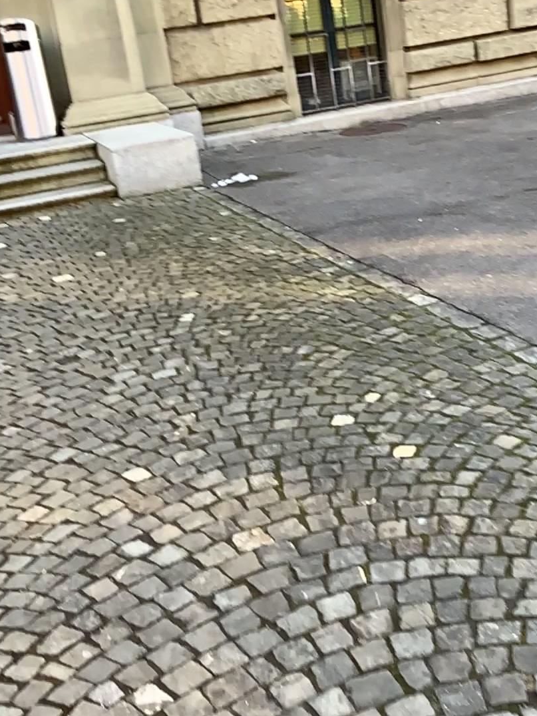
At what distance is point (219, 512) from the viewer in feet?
10.3

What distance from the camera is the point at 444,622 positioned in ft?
8.13

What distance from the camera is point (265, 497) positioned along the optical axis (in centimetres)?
319

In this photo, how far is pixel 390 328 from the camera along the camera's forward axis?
14.5ft

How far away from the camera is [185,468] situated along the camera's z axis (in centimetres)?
347

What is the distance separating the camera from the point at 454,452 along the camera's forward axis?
3.27 m

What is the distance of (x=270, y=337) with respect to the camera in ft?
14.8

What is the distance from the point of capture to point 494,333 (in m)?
4.19

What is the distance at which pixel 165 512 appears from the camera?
126 inches
